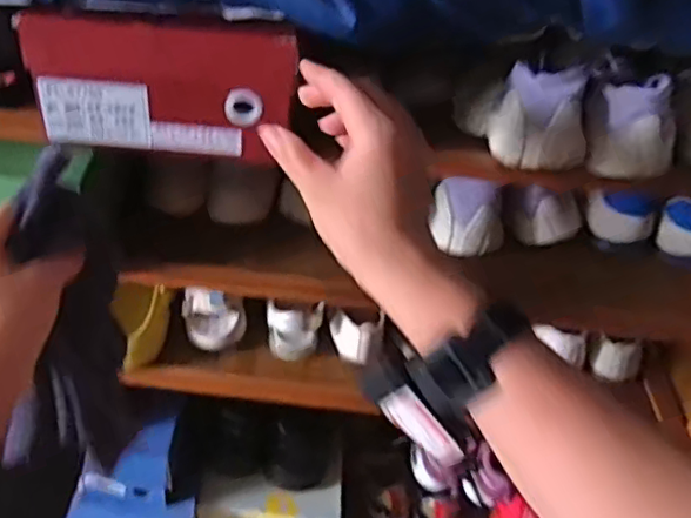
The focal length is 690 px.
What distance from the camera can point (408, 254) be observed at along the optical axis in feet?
1.26

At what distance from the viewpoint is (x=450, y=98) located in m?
0.60

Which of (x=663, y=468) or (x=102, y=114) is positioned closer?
(x=663, y=468)

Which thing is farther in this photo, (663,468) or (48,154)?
(48,154)

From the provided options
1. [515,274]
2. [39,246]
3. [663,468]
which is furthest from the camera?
[515,274]

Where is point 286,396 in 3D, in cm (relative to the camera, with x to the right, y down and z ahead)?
(-6.7, 14.5, 75.1)

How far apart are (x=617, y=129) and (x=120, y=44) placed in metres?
0.37

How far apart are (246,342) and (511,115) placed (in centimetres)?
41.3

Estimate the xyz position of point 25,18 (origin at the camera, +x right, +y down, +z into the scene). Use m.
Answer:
(-0.216, -0.162, 0.426)

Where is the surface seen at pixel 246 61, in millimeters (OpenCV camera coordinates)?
(-69, -137, 458)

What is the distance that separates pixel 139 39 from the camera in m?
0.45

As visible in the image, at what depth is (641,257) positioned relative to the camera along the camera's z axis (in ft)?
2.49

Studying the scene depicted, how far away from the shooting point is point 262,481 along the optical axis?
0.95 m

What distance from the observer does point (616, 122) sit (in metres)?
0.53

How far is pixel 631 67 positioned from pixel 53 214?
0.45m

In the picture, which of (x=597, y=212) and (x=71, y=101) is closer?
(x=71, y=101)

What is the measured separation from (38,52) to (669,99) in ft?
1.50

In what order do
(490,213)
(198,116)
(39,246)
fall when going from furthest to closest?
(490,213), (198,116), (39,246)

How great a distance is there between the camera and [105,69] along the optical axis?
17.95 inches

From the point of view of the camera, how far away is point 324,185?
15.82 inches

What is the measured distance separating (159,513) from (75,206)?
0.55 m

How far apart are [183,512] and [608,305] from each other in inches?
22.33

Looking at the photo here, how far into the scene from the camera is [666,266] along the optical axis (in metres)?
0.75
